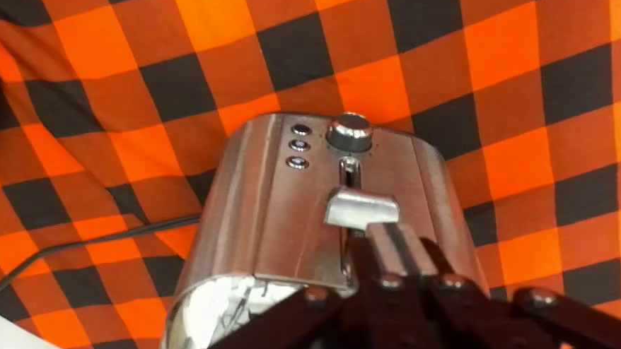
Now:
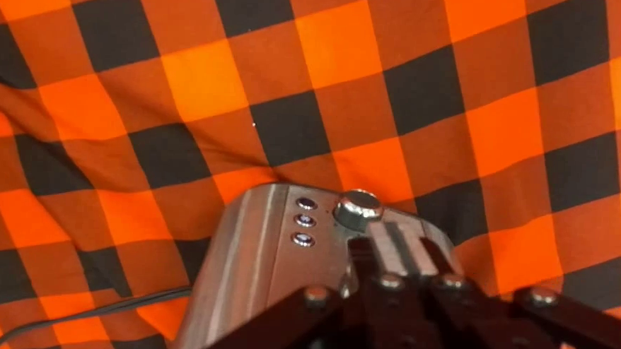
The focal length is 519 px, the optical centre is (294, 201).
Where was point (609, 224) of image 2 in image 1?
[602, 134]
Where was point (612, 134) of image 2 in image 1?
[607, 46]
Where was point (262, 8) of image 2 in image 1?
out of view
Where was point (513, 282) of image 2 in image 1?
[505, 190]
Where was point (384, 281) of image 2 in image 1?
on the gripper
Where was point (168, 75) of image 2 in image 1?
[178, 5]
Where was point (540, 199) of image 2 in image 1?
[535, 112]
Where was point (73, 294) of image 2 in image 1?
[102, 218]
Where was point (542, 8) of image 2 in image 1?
out of view
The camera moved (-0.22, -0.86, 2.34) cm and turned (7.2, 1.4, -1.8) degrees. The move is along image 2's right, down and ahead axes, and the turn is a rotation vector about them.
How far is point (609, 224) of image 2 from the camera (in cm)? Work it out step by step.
In image 1: (602, 134)
Lens distortion: small
With the camera's turn undone = (602, 134) rotated by (-7.2, -1.4, 1.8) degrees = (584, 209)
Shift in x = 584 - 609 = -25 px
Pixels from centre = 584 - 294 = 290 px
Depth = (focal length × move right - pixels from centre × move ahead) / shift = (519 × (-0.22) - 290 × 2.34) / (-25) = (-114.18 - 678.6) / (-25) = -792.78 / (-25) = 31.7 cm
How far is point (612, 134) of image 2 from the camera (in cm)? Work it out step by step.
In image 1: (607, 46)
Lens distortion: small
With the camera's turn undone = (607, 46) rotated by (-7.2, -1.4, 1.8) degrees = (585, 126)
Shift in x = 585 - 612 = -27 px
Pixels from centre = 585 - 294 = 291 px
Depth = (focal length × move right - pixels from centre × move ahead) / shift = (519 × (-0.22) - 291 × 2.34) / (-27) = (-114.18 - 680.94) / (-27) = -795.12 / (-27) = 29.4 cm
